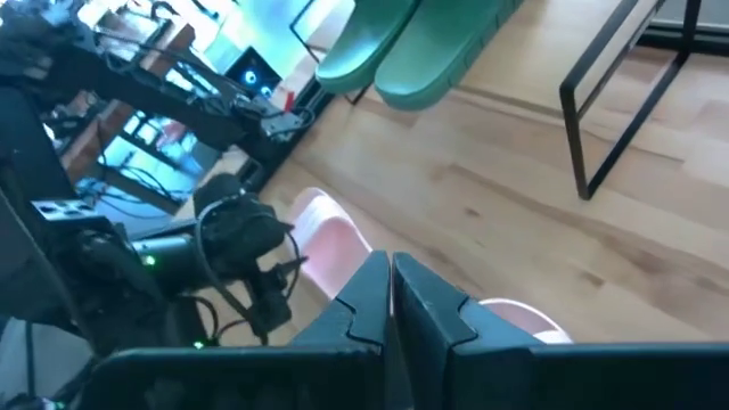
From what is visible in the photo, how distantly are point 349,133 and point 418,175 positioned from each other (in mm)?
174

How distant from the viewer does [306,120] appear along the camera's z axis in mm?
691

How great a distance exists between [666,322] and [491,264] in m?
0.16

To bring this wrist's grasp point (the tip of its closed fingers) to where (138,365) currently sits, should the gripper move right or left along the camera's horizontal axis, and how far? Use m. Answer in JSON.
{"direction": "left", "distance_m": 0.032}

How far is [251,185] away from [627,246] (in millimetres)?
567

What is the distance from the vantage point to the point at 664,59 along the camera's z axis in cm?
41.6

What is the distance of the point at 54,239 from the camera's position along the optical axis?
255 mm

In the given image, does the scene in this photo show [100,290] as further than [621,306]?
No

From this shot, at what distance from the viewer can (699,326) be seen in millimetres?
303

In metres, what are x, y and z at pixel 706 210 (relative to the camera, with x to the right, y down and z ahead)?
(0.312, 0.005, 0.336)

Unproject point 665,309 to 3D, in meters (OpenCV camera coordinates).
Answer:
(0.260, 0.091, 0.318)

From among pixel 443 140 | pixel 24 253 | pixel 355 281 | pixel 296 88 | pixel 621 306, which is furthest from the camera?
pixel 296 88

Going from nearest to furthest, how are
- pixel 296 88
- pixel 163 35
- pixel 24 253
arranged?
pixel 24 253, pixel 296 88, pixel 163 35

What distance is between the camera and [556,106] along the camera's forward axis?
296 millimetres

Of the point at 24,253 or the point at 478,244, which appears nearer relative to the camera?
the point at 24,253

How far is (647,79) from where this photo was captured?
16.39 inches

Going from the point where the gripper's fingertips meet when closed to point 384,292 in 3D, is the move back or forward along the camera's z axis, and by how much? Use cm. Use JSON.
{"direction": "back", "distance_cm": 3.1}

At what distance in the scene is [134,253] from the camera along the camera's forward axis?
29.1cm

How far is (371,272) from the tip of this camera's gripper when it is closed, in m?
0.02

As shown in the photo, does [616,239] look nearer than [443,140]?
Yes

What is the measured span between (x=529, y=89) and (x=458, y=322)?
30.5 cm

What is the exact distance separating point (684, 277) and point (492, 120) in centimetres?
27.2

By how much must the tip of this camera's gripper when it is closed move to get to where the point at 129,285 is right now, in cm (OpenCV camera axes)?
(-19.6, 4.5, 18.0)

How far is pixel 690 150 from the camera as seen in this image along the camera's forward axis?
1.193 ft

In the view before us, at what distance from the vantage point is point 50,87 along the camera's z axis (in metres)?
0.38

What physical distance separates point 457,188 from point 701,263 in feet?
0.81

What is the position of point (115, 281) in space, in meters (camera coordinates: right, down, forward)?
(-0.192, 0.060, 0.284)
